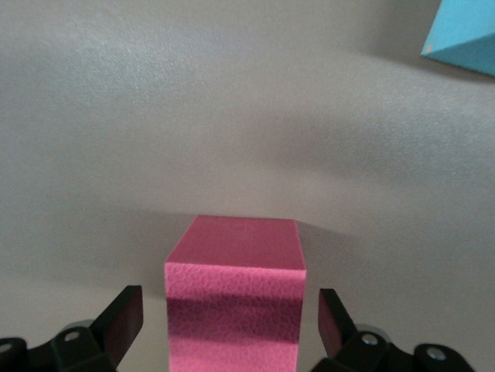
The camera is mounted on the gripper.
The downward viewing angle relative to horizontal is 75 degrees.
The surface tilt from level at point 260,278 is 6 degrees.
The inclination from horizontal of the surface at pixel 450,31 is 90 degrees.
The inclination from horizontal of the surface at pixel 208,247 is 88 degrees.
